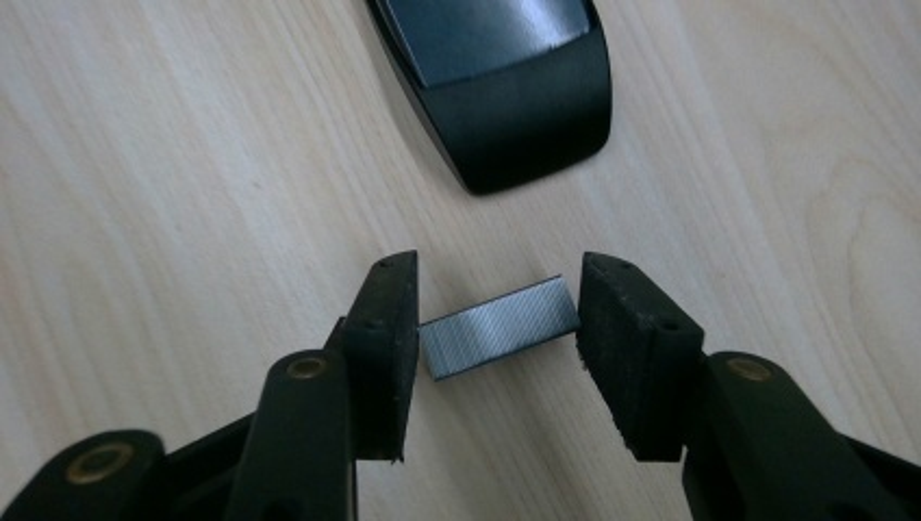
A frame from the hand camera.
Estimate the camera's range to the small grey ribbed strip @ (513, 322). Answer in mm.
86 mm
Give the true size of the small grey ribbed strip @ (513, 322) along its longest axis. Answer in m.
0.029 m
